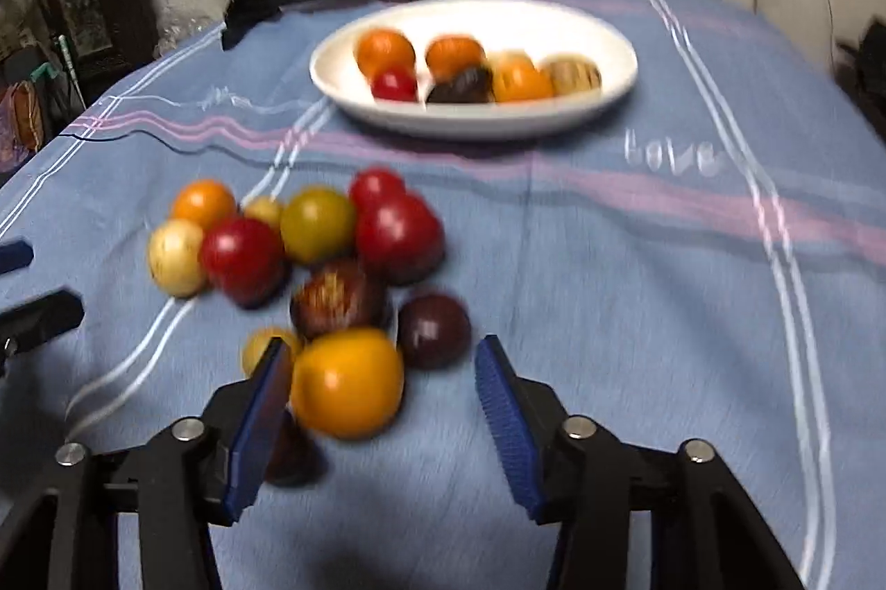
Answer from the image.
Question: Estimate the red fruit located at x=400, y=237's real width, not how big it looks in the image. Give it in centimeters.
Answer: 3.7

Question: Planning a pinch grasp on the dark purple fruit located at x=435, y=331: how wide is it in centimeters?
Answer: 2.7

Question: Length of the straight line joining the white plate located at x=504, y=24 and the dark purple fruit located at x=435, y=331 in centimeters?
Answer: 33.4

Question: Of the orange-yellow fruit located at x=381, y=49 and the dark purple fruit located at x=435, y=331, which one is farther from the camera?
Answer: orange-yellow fruit

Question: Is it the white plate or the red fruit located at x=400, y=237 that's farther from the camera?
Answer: white plate

